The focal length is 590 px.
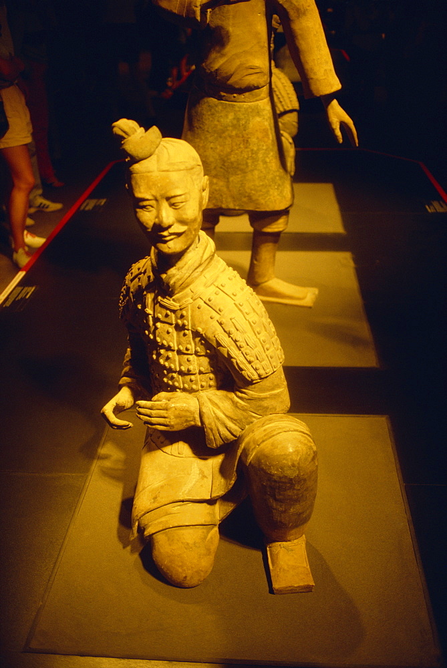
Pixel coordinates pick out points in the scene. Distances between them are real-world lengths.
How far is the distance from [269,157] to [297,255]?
4.21 ft

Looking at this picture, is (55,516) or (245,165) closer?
(55,516)

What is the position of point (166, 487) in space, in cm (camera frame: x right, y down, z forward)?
(-20, 52, 200)

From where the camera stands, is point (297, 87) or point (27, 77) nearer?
point (27, 77)

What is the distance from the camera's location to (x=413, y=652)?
1842 mm

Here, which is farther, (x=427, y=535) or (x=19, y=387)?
(x=19, y=387)

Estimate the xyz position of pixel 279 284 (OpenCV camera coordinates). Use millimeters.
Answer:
(344, -301, 3588)

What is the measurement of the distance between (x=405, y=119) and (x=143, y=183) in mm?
4683

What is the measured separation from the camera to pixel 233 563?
212 cm

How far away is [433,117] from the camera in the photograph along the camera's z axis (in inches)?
208

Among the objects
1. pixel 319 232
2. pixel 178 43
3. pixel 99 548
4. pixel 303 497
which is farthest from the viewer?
pixel 178 43

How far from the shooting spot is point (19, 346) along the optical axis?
11.1ft

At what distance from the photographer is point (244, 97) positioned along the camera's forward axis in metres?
2.78

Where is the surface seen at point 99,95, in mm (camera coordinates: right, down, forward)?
(-1235, -2387, 5852)

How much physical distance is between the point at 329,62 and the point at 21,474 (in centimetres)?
235

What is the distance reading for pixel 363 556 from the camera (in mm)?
2139

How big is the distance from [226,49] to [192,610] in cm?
230

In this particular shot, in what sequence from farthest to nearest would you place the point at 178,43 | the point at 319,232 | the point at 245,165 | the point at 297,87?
1. the point at 297,87
2. the point at 178,43
3. the point at 319,232
4. the point at 245,165

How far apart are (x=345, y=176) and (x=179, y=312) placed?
13.0 feet

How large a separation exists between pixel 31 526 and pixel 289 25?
2.43 m

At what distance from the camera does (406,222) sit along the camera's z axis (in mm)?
4488

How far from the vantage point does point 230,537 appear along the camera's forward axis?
2.21 meters

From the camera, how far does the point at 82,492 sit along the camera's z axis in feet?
7.95
